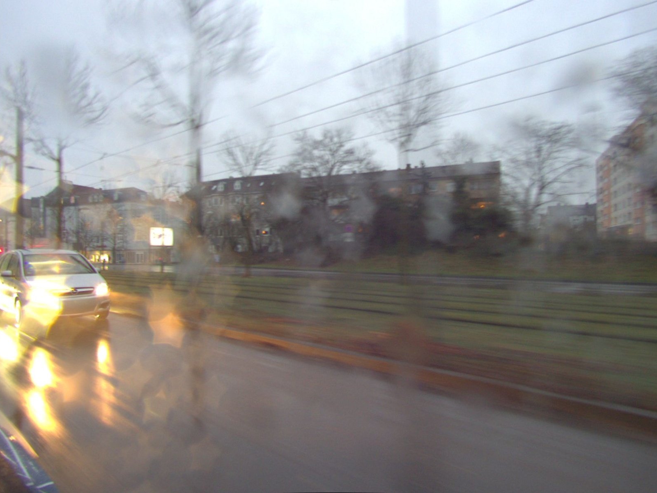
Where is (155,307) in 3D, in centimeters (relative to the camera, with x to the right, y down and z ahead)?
(-426, 145, 1017)

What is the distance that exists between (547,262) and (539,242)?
2334 millimetres

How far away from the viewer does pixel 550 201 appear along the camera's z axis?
3397 cm

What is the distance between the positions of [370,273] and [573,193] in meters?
19.2

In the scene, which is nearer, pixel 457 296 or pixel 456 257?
pixel 457 296

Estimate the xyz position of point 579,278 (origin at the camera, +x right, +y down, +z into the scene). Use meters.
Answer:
(12.32, 1.52, 19.86)

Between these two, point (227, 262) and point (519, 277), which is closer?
point (519, 277)

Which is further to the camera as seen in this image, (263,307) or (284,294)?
(284,294)

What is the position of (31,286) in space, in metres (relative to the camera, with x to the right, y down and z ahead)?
(-6.49, 0.84, 9.07)

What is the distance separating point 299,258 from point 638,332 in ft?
123

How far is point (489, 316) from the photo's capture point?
8.52 m

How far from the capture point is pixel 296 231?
140 ft

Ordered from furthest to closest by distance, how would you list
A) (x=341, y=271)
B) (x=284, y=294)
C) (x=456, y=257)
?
(x=341, y=271) → (x=456, y=257) → (x=284, y=294)

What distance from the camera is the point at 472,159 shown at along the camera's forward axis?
36.5m

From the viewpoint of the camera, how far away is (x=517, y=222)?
28032 mm

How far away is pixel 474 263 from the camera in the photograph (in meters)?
26.2

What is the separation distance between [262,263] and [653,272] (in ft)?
117

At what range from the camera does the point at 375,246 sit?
34.6 m

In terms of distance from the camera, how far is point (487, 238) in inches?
1110

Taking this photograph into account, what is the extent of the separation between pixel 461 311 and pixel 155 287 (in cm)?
1388

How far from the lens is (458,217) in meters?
30.3

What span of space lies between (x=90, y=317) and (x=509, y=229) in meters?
27.0

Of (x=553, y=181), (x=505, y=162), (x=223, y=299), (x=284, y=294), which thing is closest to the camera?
(x=223, y=299)
